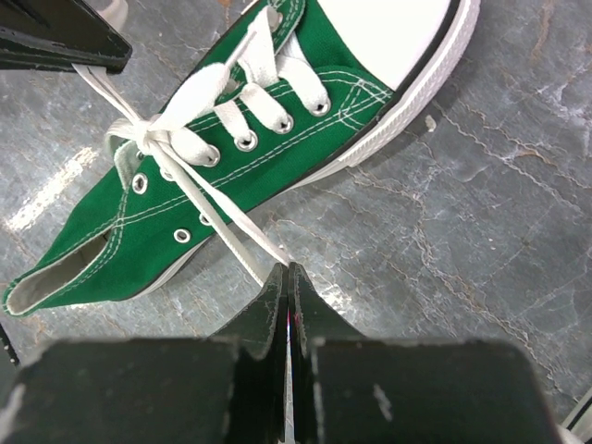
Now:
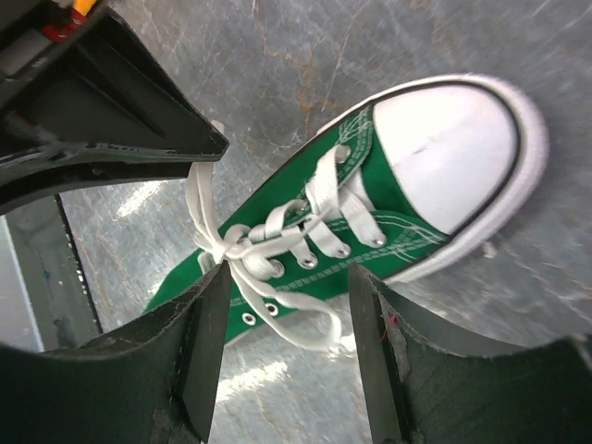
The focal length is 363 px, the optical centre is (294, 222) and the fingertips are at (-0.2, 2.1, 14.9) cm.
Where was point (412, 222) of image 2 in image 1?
[358, 76]
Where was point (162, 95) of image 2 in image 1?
out of view
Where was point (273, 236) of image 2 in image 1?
[205, 115]
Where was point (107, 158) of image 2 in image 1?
out of view
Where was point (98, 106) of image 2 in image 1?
out of view
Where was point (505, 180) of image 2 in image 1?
[445, 29]
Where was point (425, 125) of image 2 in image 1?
out of view
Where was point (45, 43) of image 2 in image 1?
out of view
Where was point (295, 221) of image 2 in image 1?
[229, 99]
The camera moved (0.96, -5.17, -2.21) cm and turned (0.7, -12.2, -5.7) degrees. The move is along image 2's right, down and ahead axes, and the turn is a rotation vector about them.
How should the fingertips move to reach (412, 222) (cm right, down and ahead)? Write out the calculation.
Same point in image 1: (358, 76)
Lens distortion: small
Without the rotation = (358, 76) rotated by (-0.7, 12.2, 5.7) degrees = (457, 83)
Shift in y = 83 − 222 = -139 px
Pixels from centre = 83 − 222 = -139 px
Depth = (focal length × move down − pixels from centre × move ahead) / shift = (363 × (-5.17) − (-139) × (-2.21)) / (-139) = (-1876.71 − 307.19) / (-139) = -2183.9 / (-139) = 15.7 cm
Right of the camera = (x − centre x) × depth / focal length = (412 − 294) × 15.7 / 363 = 5.1 cm
Down from the camera = (y − centre y) × depth / focal length = (222 − 222) × 15.7 / 363 = 0.0 cm
From the fingertips = (right, down, depth) − fingertips = (5.1, 0.0, 15.7) − (-0.2, 2.1, 14.9) = (5.3, -2.1, 0.8) cm
Between the fingers? no
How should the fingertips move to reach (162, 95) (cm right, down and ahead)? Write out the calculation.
Same point in image 1: out of view, so can't triangulate
Depth by eye ≈ 17.2 cm
Right of the camera = (x − centre x) × depth / focal length = (162 − 294) × 17.2 / 363 = -6.3 cm
Down from the camera = (y − centre y) × depth / focal length = (95 − 222) × 17.2 / 363 = -6.0 cm
From the fingertips = (right, down, depth) − fingertips = (-6.3, -6.0, 17.2) − (-0.2, 2.1, 14.9) = (-6.1, -8.1, 2.3) cm
Between the fingers? no
